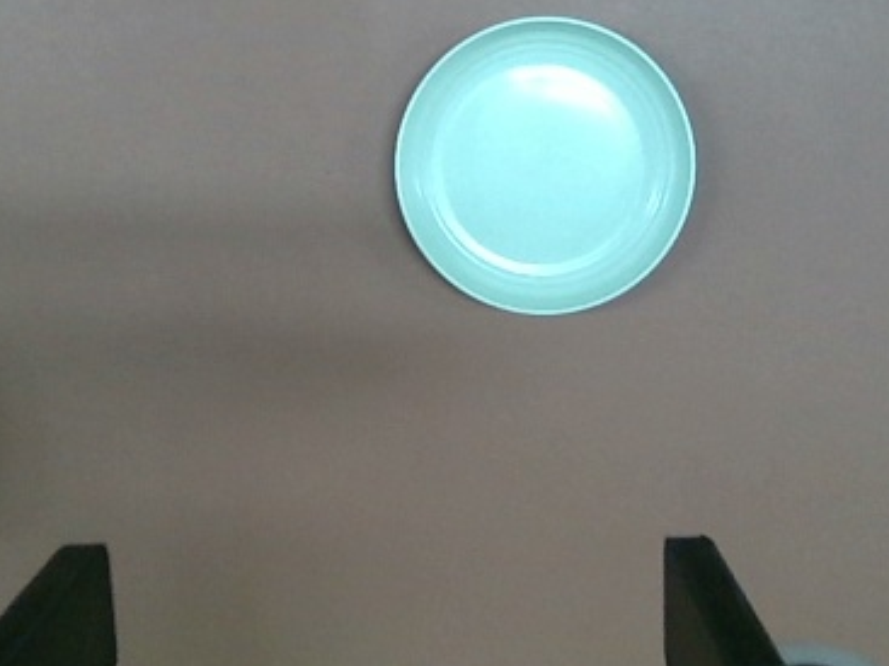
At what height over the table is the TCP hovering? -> The drop is 49.8 cm.
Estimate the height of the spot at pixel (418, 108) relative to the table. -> Its height is 2.4 cm.
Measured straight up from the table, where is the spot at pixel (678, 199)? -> It's 1.9 cm up.
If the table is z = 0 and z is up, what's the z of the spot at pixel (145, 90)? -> Its height is 0.0 cm.
